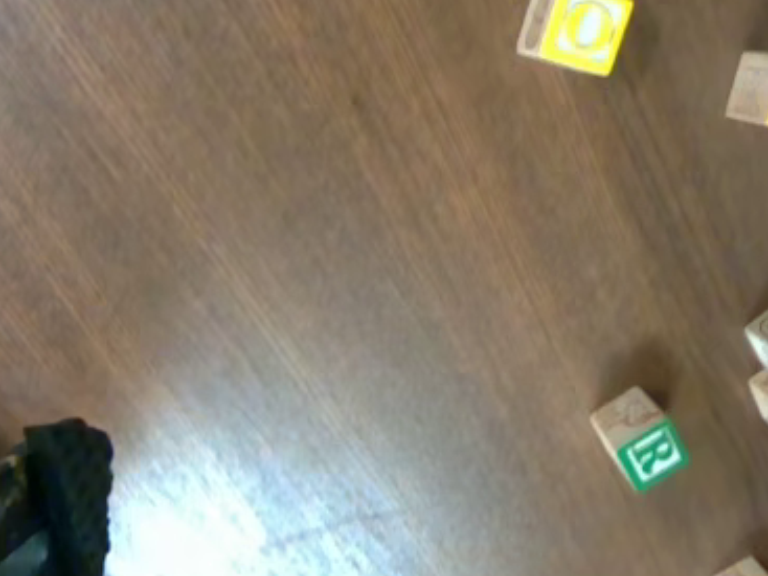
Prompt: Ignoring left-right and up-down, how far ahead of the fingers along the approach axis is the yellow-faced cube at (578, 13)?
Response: Around 193 millimeters to go.

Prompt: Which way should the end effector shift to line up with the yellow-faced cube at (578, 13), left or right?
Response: That's right.

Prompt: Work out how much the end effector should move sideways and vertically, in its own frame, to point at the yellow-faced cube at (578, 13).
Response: Go 52 millimeters right and 28 millimeters up.

